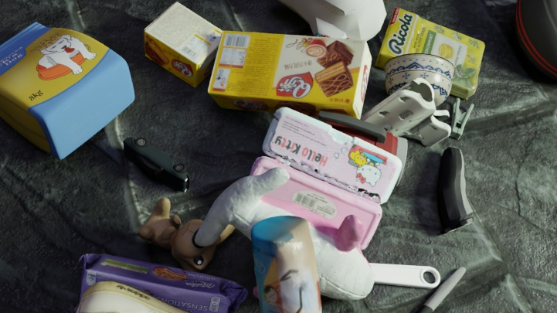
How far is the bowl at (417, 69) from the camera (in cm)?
115.6
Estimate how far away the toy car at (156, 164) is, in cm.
101.7
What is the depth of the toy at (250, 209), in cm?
93.5
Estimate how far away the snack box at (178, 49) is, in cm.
112.7
